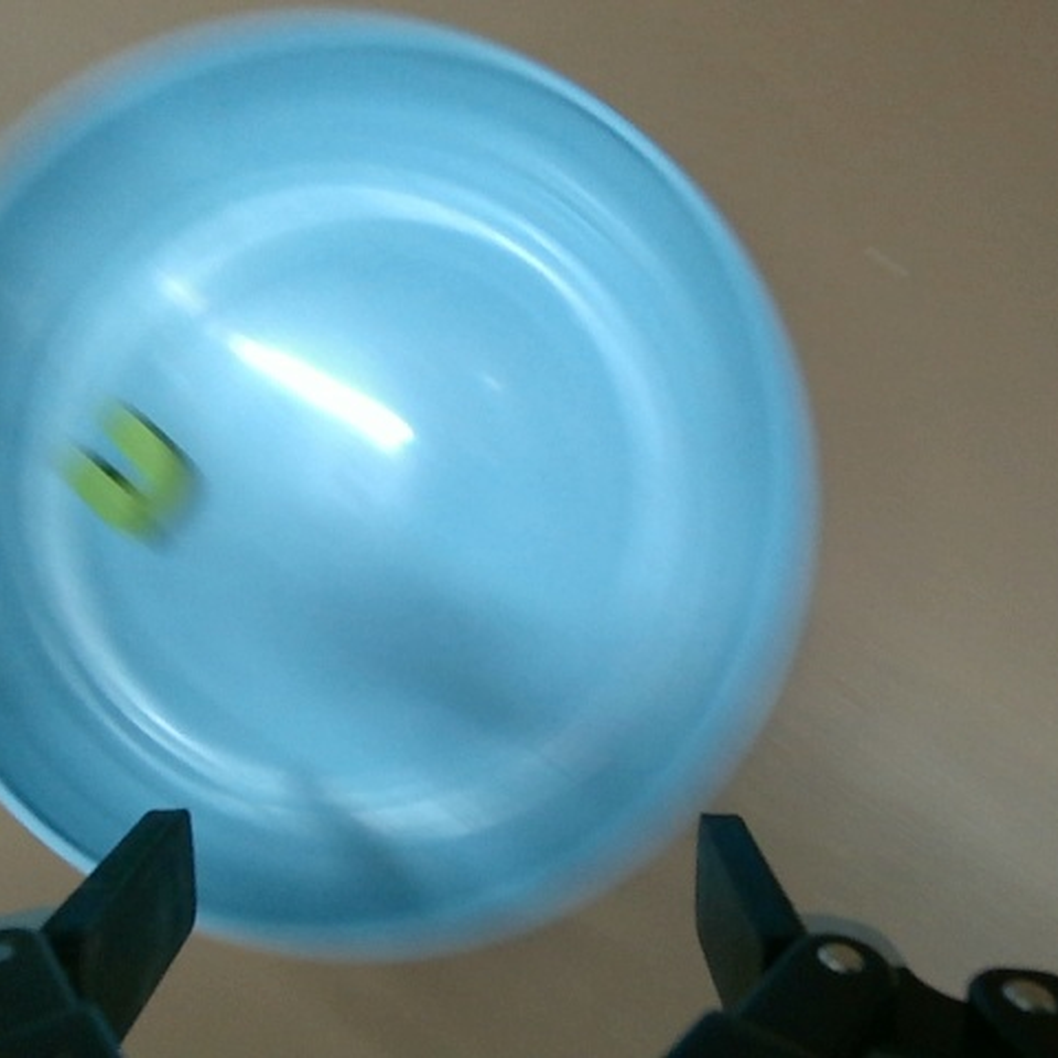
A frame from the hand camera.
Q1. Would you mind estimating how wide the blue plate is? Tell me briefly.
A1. Roughly 233 millimeters.

